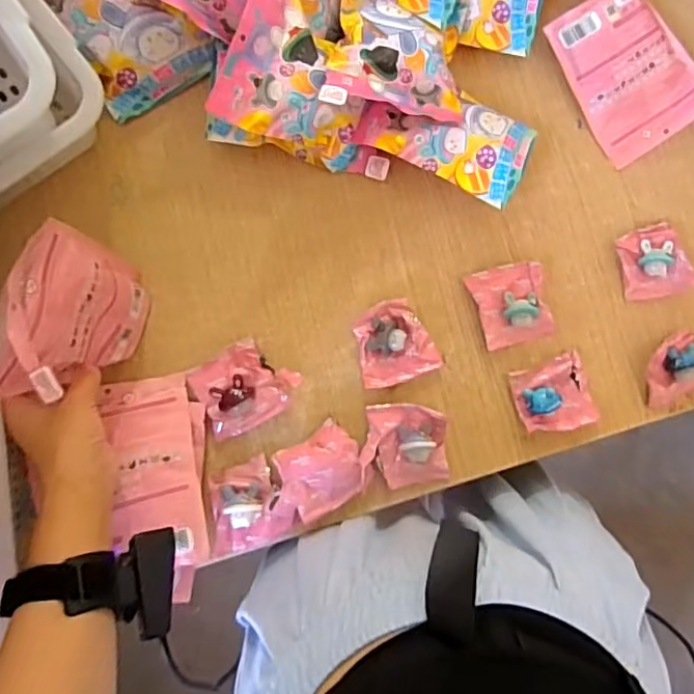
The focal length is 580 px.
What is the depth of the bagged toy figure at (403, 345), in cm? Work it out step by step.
Edges: (375, 306), (407, 382)
Physical size: about 7.9 cm
Size in the image = sqrt((407 - 375)^2 + (382 - 306)^2) = 82 px
Distance from the camera = focal length * physical size / size in the image = 580 * 7.9 / 82 = 55.9 cm
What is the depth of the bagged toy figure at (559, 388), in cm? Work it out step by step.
Edges: (555, 357), (579, 429)
Physical size: about 7.4 cm
Size in the image = sqrt((579 - 555)^2 + (429 - 357)^2) = 76 px
Distance from the camera = focal length * physical size / size in the image = 580 * 7.4 / 76 = 56.5 cm
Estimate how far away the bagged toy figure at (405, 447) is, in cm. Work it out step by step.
Edges: (362, 452), (445, 451)
Physical size: about 7.8 cm
Size in the image = sqrt((445 - 362)^2 + (452 - 451)^2) = 83 px
Distance from the camera = focal length * physical size / size in the image = 580 * 7.8 / 83 = 54.5 cm
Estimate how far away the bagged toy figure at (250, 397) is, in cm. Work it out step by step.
Edges: (211, 429), (299, 376)
Physical size: about 9.5 cm
Size in the image = sqrt((299 - 211)^2 + (429 - 376)^2) = 103 px
Distance from the camera = focal length * physical size / size in the image = 580 * 9.5 / 103 = 53.5 cm
